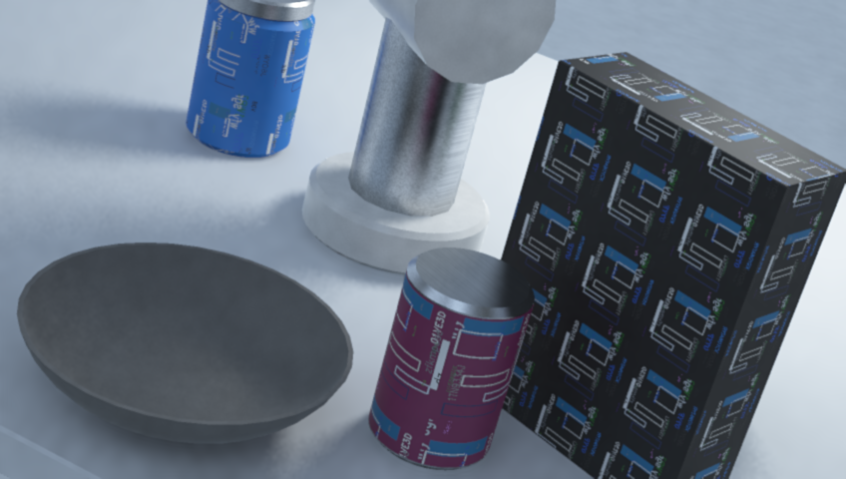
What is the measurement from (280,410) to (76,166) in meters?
0.326

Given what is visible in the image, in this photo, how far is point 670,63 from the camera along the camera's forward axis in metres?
3.977

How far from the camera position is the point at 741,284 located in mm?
810

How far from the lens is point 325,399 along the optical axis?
83.5 cm

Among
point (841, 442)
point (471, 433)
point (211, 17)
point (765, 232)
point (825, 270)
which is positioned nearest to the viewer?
point (765, 232)

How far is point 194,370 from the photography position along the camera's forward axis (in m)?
0.903

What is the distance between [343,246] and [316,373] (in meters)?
0.193

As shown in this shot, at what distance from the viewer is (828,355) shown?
112.2cm

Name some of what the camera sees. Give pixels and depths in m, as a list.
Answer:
- can [450, 357]: 0.840 m

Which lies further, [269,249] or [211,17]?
[211,17]

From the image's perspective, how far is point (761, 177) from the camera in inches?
31.12

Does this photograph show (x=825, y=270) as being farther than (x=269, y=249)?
Yes

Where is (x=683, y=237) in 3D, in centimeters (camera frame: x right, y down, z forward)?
(14.2, -0.1, 83.2)

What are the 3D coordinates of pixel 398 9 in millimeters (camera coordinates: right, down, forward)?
(-16, -152, 1012)

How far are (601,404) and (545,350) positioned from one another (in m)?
0.049

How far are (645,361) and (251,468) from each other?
0.228m

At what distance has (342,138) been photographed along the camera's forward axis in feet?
4.157

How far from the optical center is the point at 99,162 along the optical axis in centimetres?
112.4
